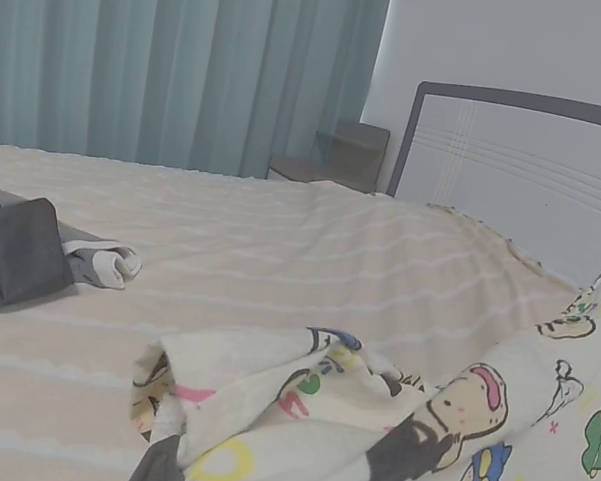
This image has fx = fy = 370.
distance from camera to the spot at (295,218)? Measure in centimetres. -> 83.3 centimetres
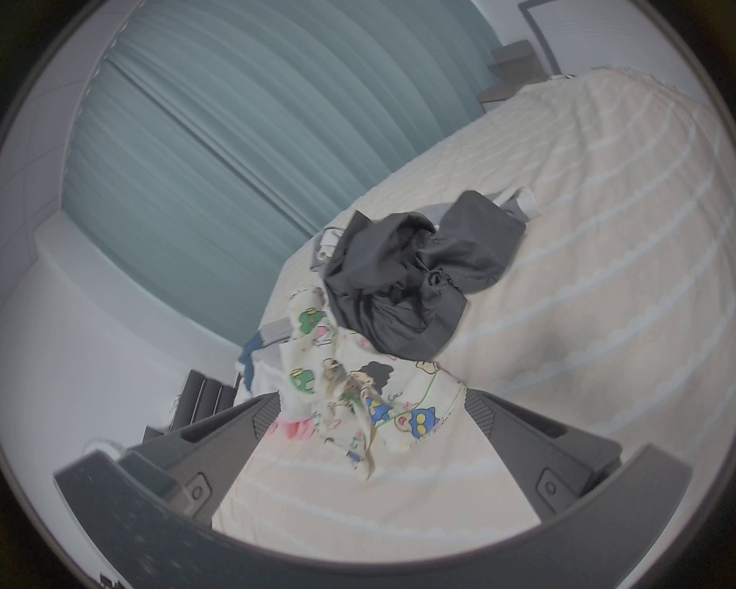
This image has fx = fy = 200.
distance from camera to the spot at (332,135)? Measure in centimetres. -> 89.7 centimetres
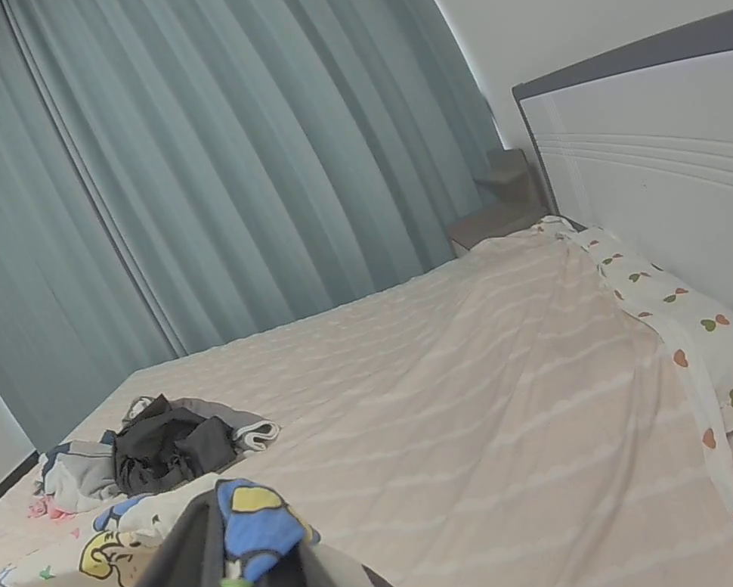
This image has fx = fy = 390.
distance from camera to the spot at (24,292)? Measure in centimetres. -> 165.5 centimetres
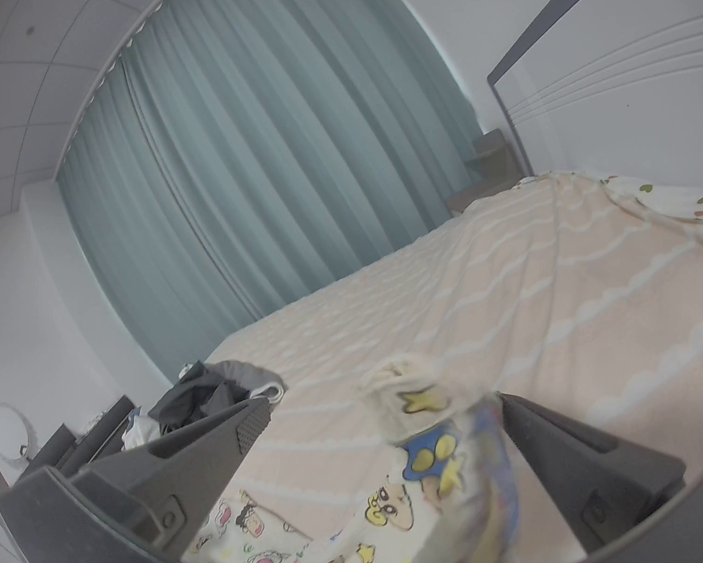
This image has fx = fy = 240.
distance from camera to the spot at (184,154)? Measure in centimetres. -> 127.2 centimetres
